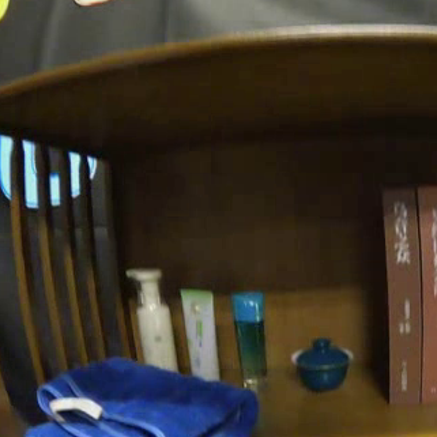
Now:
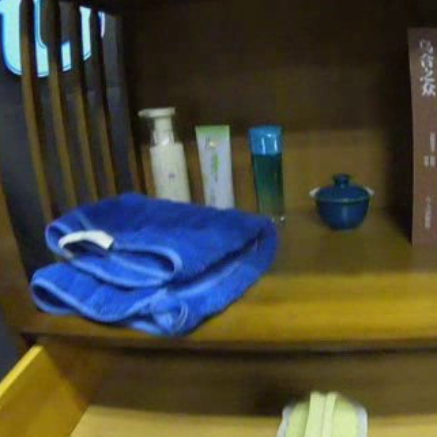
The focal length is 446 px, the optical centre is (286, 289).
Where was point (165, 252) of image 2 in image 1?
[151, 429]
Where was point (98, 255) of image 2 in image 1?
[88, 422]
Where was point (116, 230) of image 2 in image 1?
[104, 399]
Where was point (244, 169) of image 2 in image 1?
[227, 330]
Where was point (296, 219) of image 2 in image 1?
[278, 381]
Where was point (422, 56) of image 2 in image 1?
[396, 221]
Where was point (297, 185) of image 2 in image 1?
[279, 347]
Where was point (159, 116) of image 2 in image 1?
[146, 279]
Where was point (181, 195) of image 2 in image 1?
[167, 359]
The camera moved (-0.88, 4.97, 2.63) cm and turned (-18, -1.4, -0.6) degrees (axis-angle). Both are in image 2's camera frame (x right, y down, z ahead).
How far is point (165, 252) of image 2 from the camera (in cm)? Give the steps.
In image 1: (151, 429)
Lens distortion: too large to triangulate
Estimated depth ≈ 33.3 cm
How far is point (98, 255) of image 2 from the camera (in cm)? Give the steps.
In image 1: (88, 422)
Lens distortion: too large to triangulate
Estimated depth ≈ 36.2 cm
